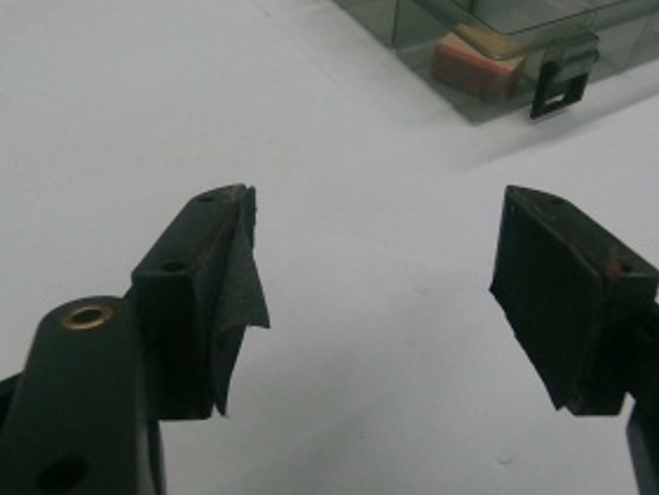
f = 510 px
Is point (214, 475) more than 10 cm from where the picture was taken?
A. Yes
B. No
A
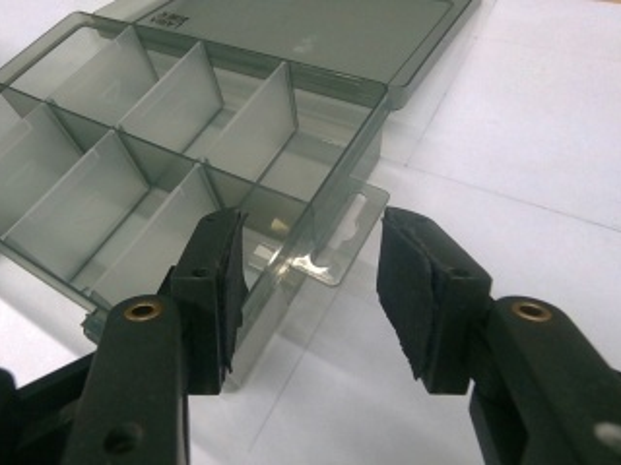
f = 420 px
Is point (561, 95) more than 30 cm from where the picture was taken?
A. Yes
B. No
B
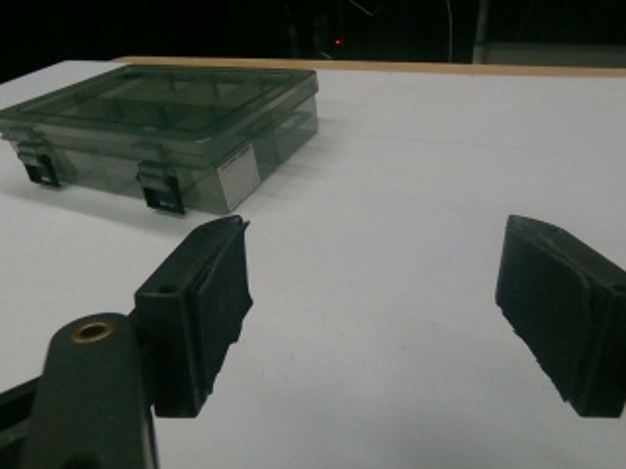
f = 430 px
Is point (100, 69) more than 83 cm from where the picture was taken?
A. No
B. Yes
A
